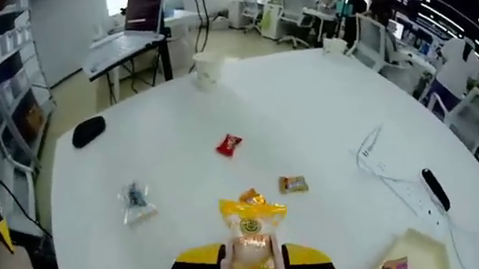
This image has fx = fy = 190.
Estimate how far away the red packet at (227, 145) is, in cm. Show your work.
Real size ≈ 4.0 cm
Edge pixels: (222, 155), (234, 135)
Size in the image = √((234 − 222)² + (155 − 135)²) = 23 px
Distance = focal length × real size ÷ size in the image = 190 × 4.0 ÷ 23 = 33.0 cm
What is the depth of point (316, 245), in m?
0.229
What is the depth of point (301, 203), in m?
0.271
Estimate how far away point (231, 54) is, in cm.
265.3
